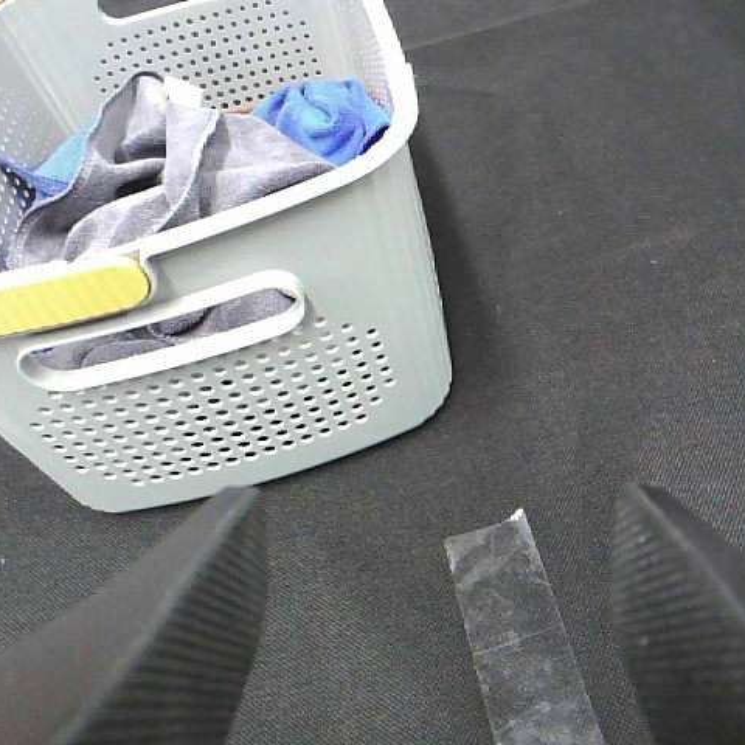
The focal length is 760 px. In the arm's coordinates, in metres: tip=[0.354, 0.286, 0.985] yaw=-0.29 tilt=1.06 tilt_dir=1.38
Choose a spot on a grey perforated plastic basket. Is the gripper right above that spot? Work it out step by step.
Grey perforated plastic basket: at (255, 410)
Spot straight below the gripper: below the image
Error right in the image ≈ -0.123 m
Error up in the image ≈ 0.168 m
Image right, in the arm's axes = (cos(yaw), sin(yaw)) = (cos(-0.29), sin(-0.29)) = (0.958, -0.286)
Image up, in the arm's axes = (-sin(yaw), cos(yaw)) = (0.286, 0.958)
Move = error right × image right + error up × image up = -0.123 × (0.958, -0.286) + 0.168 × (0.286, 0.958) = (-0.070, 0.196) m
Target = tip + move = (0.354, 0.286) + (-0.070, 0.196) = (0.284, 0.482) m
Length of the move = √((-0.070)² + 0.196²) = 0.208 m
Lined up (within 0.02 m)? 0.208 ≥ 0.02, so no
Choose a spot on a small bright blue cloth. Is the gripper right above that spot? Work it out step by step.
Small bright blue cloth: at (323, 117)
Spot straight below the gripper: below the image
Error right in the image ≈ -0.103 m
Error up in the image ≈ 0.387 m
Image right, in the arm's axes = (cos(yaw), sin(yaw)) = (cos(-0.29), sin(-0.29)) = (0.958, -0.286)
Image up, in the arm's axes = (-sin(yaw), cos(yaw)) = (0.286, 0.958)
Move = error right × image right + error up × image up = -0.103 × (0.958, -0.286) + 0.387 × (0.286, 0.958) = (0.012, 0.400) m
Target = tip + move = (0.354, 0.286) + (0.012, 0.400) = (0.366, 0.686) m
Length of the move = √(0.012² + 0.400²) = 0.400 m
Lined up (within 0.02 m)? 0.400 ≥ 0.02, so no
